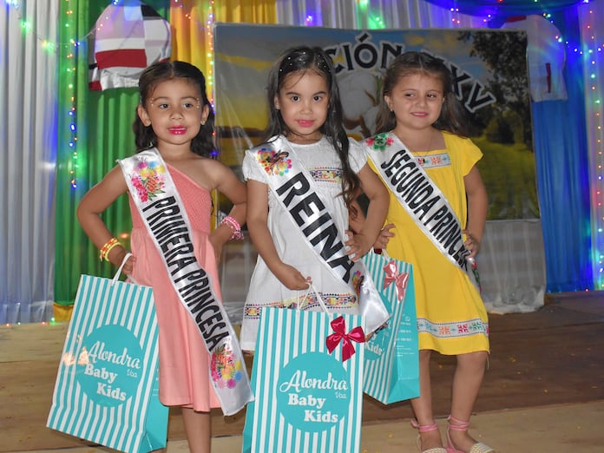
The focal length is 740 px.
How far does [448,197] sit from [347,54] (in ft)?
9.87

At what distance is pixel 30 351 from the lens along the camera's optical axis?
12.4 ft

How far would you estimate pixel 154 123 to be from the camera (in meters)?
1.90

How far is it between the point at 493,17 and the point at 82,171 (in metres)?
3.24

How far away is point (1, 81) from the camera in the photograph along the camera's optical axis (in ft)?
15.7

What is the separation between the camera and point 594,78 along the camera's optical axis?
19.2 ft

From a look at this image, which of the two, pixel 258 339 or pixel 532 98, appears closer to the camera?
pixel 258 339

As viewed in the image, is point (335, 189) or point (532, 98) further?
point (532, 98)

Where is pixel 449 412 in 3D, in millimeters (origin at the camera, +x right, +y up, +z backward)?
(499, -631, -2526)

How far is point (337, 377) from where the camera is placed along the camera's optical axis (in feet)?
5.69

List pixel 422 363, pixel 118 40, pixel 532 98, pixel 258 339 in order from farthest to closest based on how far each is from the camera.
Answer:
1. pixel 532 98
2. pixel 118 40
3. pixel 422 363
4. pixel 258 339

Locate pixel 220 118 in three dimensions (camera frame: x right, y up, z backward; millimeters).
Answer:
(-515, 685, -4709)

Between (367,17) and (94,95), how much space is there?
202 cm

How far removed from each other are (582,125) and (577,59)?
0.51 metres

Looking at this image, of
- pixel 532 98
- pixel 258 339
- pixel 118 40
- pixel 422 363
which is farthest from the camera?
pixel 532 98

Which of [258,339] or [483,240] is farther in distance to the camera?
[483,240]

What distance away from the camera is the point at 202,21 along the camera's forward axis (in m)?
5.00

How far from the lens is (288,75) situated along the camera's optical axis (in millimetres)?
1890

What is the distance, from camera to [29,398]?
2807 mm

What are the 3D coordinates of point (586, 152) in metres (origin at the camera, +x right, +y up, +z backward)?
(2.23, 0.58, -5.85)

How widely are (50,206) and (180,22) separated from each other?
1494mm

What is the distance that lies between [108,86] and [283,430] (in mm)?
3565

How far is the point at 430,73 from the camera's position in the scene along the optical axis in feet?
6.90
